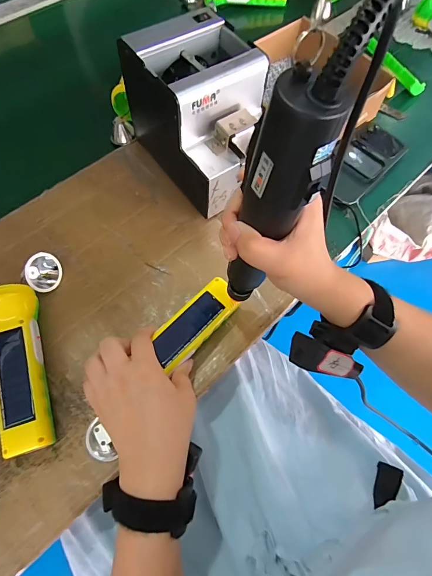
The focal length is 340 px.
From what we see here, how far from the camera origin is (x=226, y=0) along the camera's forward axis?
0.655 m

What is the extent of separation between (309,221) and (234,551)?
1.054 feet

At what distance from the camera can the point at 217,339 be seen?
38.7cm

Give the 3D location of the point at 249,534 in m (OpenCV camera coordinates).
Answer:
(0.034, 0.246, 0.342)

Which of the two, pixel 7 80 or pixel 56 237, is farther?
pixel 7 80

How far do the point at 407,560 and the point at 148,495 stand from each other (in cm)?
16.8

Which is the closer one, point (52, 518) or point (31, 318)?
point (52, 518)

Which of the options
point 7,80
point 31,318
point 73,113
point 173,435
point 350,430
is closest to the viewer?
point 173,435

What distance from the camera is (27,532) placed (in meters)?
0.306

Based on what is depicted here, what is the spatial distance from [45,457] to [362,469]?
13.12 inches

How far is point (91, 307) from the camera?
0.394 metres

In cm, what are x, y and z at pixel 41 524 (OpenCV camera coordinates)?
(-15.7, 21.3, 30.8)

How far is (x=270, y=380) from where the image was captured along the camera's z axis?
44.5 centimetres

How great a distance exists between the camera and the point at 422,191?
1156 millimetres

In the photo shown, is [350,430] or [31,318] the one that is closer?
[31,318]

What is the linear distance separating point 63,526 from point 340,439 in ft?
0.988

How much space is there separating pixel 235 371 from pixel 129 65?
38.2cm

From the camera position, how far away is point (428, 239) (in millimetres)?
1152

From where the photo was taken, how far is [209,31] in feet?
1.303

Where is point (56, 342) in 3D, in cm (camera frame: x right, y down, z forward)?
(-17.3, 5.9, 36.9)

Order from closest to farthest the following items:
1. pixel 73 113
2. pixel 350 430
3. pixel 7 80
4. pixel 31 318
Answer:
pixel 31 318 → pixel 350 430 → pixel 7 80 → pixel 73 113

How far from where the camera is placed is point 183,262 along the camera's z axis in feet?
1.399

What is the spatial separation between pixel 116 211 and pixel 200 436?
0.996 feet
